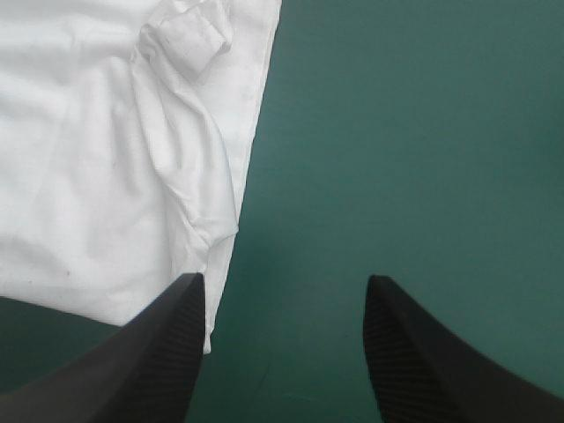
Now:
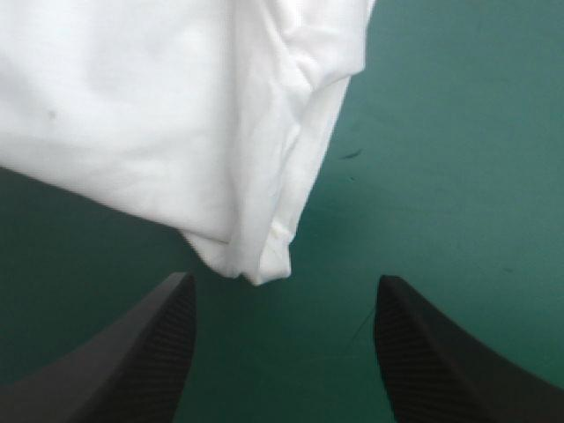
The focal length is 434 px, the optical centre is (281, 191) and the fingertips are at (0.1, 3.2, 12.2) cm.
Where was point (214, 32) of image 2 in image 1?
[157, 219]
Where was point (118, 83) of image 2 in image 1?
[104, 252]
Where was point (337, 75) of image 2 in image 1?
[222, 238]
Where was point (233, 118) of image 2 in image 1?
[169, 264]
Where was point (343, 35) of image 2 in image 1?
[221, 219]
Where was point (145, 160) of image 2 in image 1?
[121, 292]
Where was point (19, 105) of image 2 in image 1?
[49, 270]
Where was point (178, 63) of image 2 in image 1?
[137, 237]
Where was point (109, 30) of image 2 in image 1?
[99, 224]
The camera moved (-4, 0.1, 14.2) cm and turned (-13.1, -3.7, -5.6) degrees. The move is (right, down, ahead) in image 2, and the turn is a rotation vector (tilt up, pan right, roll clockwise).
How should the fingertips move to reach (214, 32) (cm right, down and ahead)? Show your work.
Match in image 1: (157, 219)
Lens distortion: small
With the camera's turn undone = (157, 219) rotated by (13.1, 3.7, 5.6) degrees = (188, 109)
Disparity in y = 109 - 32 = 77 px
Pixels from centre = 109 - 191 = -82 px
Depth = (focal length · move down - pixels from centre · move ahead) / disparity = (434 · 0.1 - (-82) · 14.2) / 77 = (43.4 - (-1164.4)) / 77 = 1207.8 / 77 = 15.7 cm
Right of the camera = (x - centre x) · depth / focal length = (214 - 281) · 15.7 / 434 = -2.4 cm
Down from the camera = (y - centre y) · depth / focal length = (32 - 191) · 15.7 / 434 = -5.8 cm
Offset = (right, down, depth) - fingertips = (-2.4, -5.8, 15.7) - (0.1, 3.2, 12.2) = (-2.5, -9.0, 3.5) cm
Between the fingers? no
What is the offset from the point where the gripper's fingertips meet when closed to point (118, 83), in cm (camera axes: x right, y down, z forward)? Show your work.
Match in image 1: (104, 252)
Lens distortion: small
With the camera's turn undone = (104, 252) rotated by (13.1, 3.7, 5.6) degrees = (136, 136)
Disparity in y = 136 - 83 = 53 px
Pixels from centre = 136 - 191 = -55 px
Depth = (focal length · move down - pixels from centre · move ahead) / disparity = (434 · 0.1 - (-55) · 14.2) / 53 = (43.4 - (-781)) / 53 = 824.4 / 53 = 15.6 cm
Right of the camera = (x - centre x) · depth / focal length = (118 - 281) · 15.6 / 434 = -5.9 cm
Down from the camera = (y - centre y) · depth / focal length = (83 - 191) · 15.6 / 434 = -3.9 cm
Offset = (right, down, depth) - fingertips = (-5.9, -3.9, 15.6) - (0.1, 3.2, 12.2) = (-6.0, -7.1, 3.4) cm
Between the fingers? no
